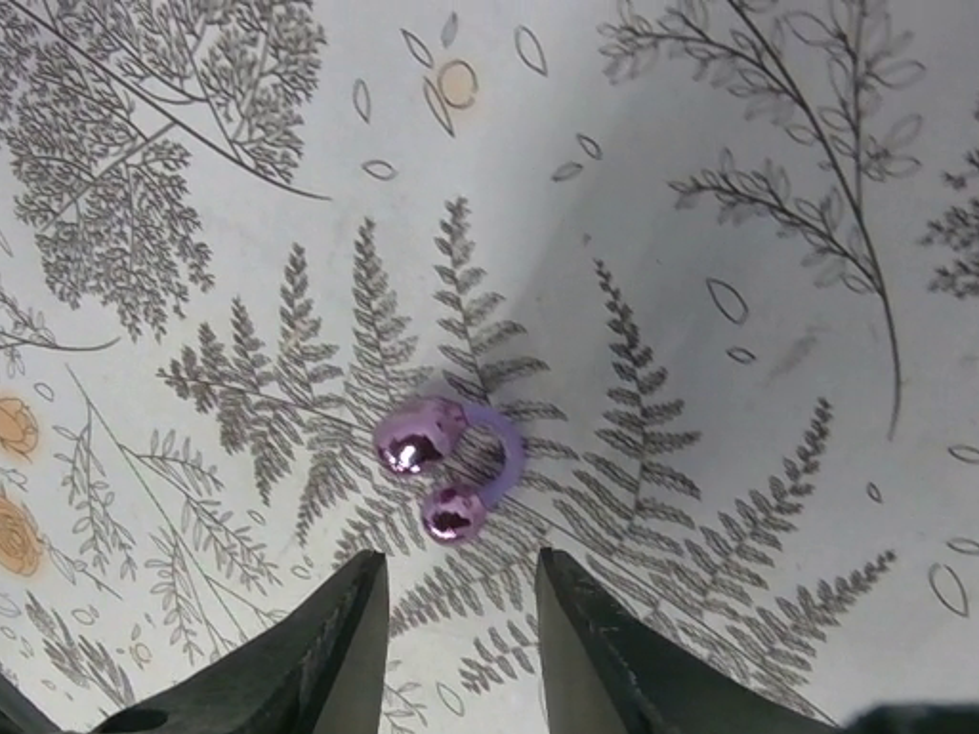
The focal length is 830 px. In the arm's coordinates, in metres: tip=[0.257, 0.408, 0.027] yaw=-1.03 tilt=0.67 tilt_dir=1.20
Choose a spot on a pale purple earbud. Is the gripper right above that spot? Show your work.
Pale purple earbud: at (420, 429)
Where the gripper would land: (508, 523)
Gap right in the picture ≈ -0.012 m
Gap up in the picture ≈ 0.022 m
Picture right, in the arm's axes = (cos(yaw), sin(yaw)) = (cos(-1.03), sin(-1.03)) = (0.515, -0.857)
Picture up, in the arm's axes = (-sin(yaw), cos(yaw)) = (0.857, 0.515)
Move = gap right × picture right + gap up × picture up = -0.012 × (0.515, -0.857) + 0.022 × (0.857, 0.515) = (0.013, 0.022) m
Target = tip + move = (0.257, 0.408) + (0.013, 0.022) = (0.270, 0.430) m
Distance to move = √(0.013² + 0.022²) = 0.026 m
Lined up (within 0.02 m)? 0.026 ≥ 0.02, so no
